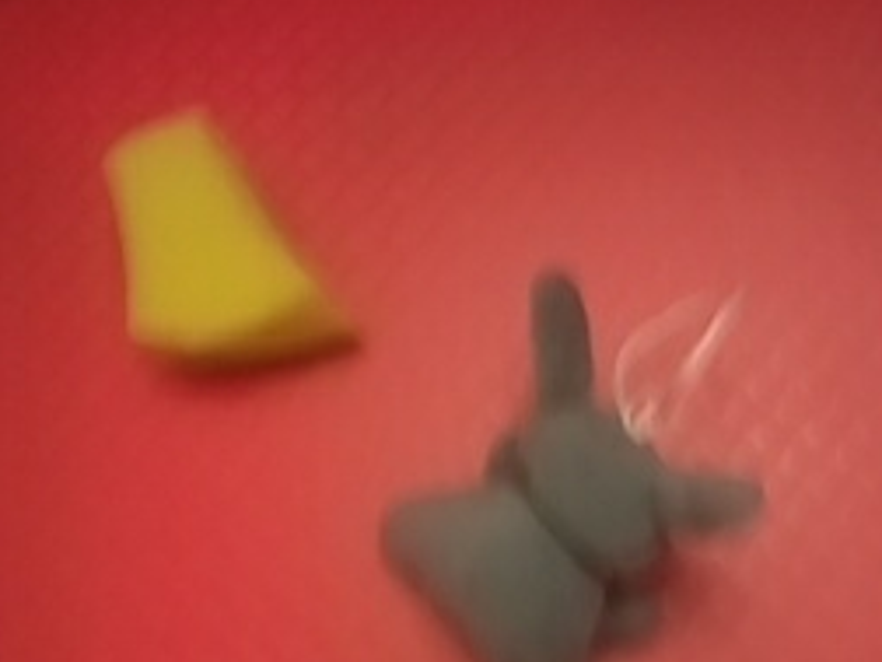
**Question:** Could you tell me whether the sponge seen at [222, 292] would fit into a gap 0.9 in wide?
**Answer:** no

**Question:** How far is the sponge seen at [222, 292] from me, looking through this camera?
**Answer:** Its depth is about 25.3 cm.

